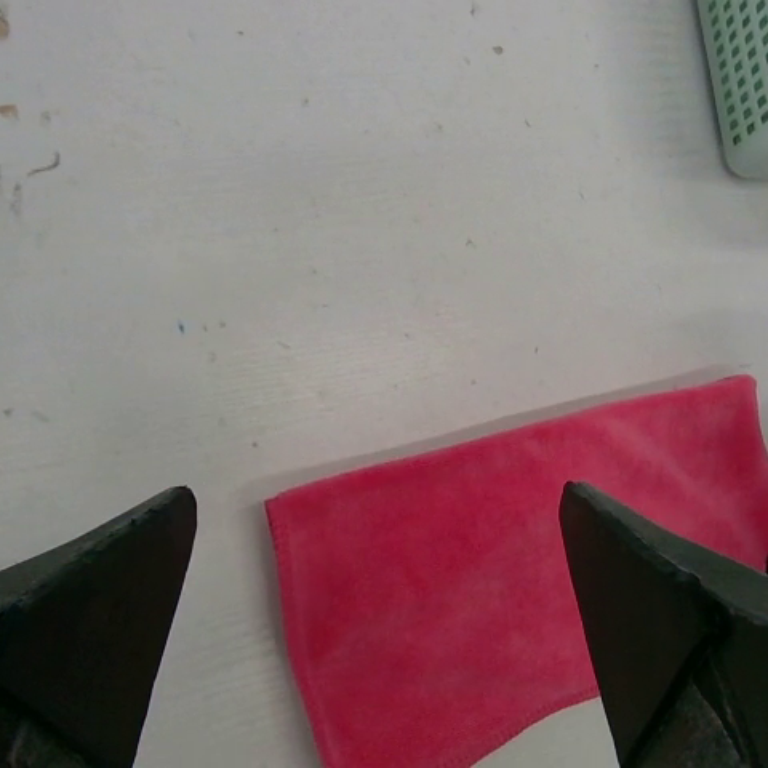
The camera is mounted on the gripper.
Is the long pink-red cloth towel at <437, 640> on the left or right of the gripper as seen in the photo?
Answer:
right
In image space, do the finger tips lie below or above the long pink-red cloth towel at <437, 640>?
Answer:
above
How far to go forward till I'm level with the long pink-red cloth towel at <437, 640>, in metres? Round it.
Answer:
0.03 metres
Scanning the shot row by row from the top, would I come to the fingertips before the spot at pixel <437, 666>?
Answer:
yes
